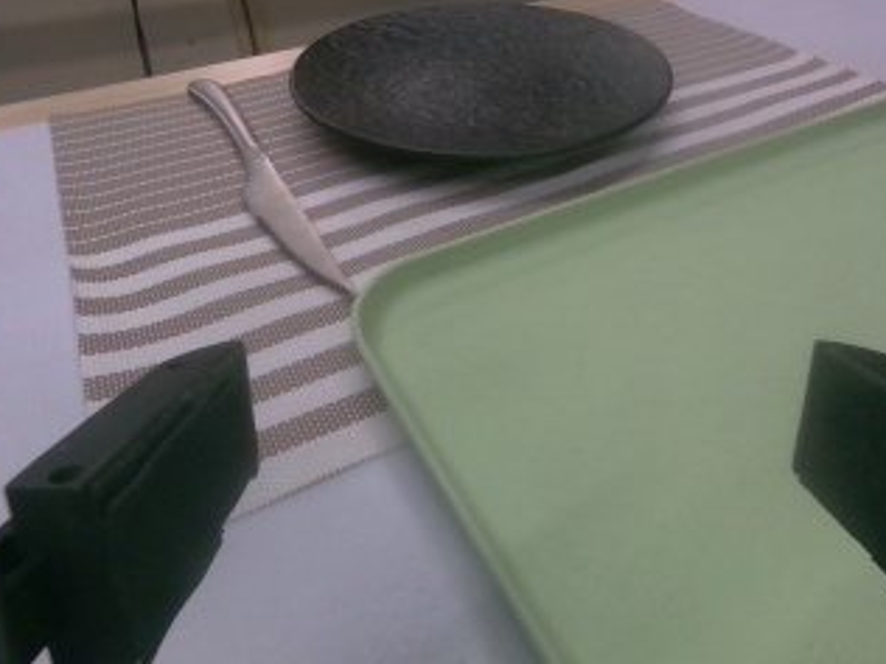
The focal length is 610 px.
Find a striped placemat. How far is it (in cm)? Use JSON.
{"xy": [186, 281], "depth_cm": 24.0}
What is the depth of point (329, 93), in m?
0.322
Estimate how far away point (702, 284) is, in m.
0.234
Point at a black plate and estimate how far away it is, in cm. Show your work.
Location: (489, 82)
Edges: (292, 81), (671, 81)
Span in pixels = 671 - 292 = 379 px
True span: about 19.9 cm
Distance = focal length * true span / span in pixels = 610 * 19.9 / 379 = 32.0 cm
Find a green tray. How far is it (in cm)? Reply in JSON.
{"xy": [587, 343], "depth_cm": 21.4}
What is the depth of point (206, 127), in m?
0.334
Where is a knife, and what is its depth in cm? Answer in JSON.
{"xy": [270, 200], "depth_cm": 27.7}
